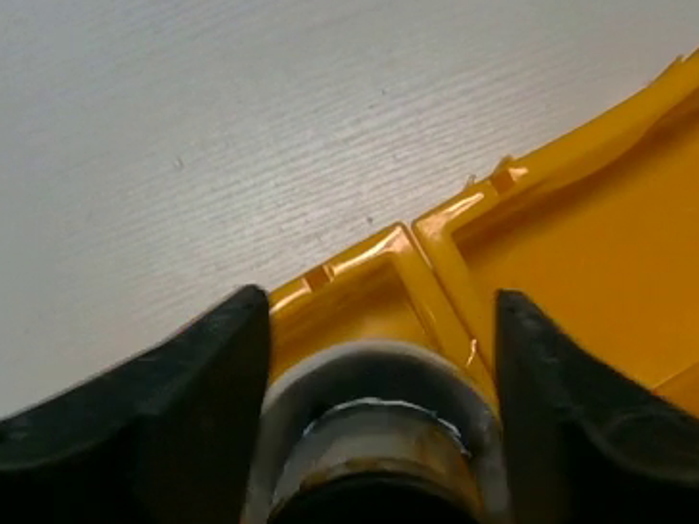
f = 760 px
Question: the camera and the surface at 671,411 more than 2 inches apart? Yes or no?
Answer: yes

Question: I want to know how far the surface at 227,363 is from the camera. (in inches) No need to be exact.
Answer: 4 inches

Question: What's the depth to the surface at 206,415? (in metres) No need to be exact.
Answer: 0.10 metres

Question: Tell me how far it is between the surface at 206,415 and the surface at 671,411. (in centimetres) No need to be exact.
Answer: 6 centimetres

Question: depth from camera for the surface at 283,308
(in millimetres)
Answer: 255 millimetres

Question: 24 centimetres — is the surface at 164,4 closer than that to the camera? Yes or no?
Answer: no

